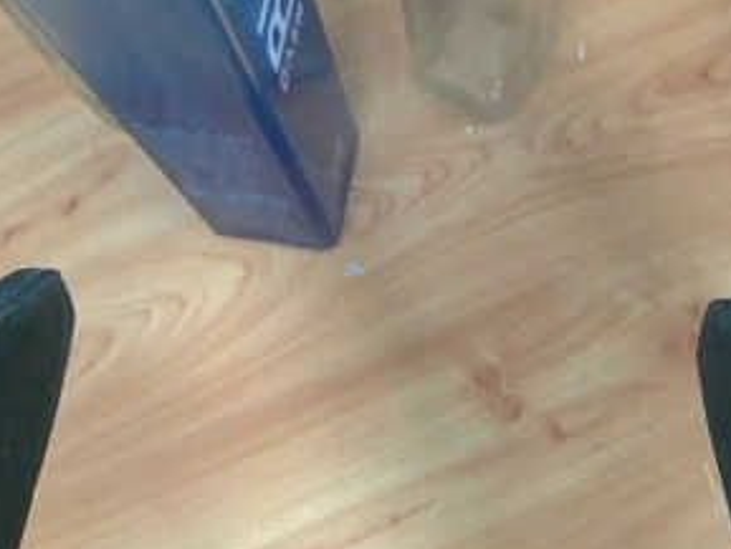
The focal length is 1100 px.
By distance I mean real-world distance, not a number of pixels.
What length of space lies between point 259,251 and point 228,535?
0.122 m

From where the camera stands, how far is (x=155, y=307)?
494mm

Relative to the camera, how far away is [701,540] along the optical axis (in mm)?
445

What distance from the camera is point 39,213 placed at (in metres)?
0.510

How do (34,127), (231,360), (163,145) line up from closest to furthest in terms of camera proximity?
(163,145)
(231,360)
(34,127)

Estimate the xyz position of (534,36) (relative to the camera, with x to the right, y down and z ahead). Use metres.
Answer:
(0.071, -0.100, 0.450)

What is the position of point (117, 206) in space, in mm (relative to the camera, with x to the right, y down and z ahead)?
(-115, -32, 507)

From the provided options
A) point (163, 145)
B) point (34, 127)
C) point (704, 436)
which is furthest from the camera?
point (34, 127)

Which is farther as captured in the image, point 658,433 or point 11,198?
point 11,198

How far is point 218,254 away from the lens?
49.6 centimetres

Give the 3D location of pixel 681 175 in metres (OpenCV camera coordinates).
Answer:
(0.140, -0.044, 0.481)

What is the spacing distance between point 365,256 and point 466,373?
0.068m

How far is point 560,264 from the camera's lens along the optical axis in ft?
1.569

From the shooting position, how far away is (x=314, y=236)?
0.464 meters

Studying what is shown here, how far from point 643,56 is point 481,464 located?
0.199 meters

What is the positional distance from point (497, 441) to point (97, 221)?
0.206 metres

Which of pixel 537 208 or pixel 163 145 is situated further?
pixel 537 208

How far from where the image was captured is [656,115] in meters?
0.489

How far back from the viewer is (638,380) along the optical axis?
1.517ft

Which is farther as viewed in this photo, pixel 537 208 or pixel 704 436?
pixel 537 208

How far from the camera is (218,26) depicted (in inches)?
10.95

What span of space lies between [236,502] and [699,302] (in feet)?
0.699

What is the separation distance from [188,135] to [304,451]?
0.166 metres
